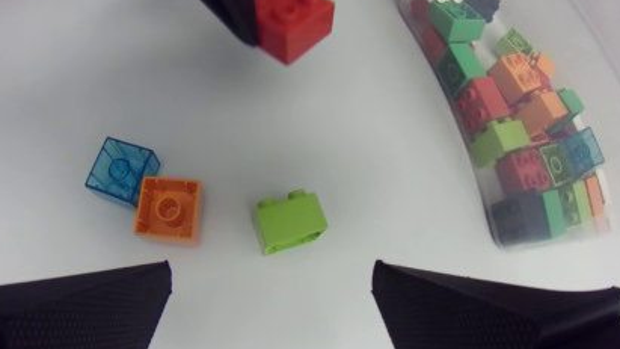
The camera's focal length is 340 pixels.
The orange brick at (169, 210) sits 17.1 cm from the camera.
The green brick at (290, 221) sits 16.1 cm from the camera.
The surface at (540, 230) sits 16.7 cm from the camera.
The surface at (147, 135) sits 19.7 cm from the camera.
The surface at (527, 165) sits 17.2 cm from the camera.
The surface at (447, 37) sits 22.4 cm from the camera.
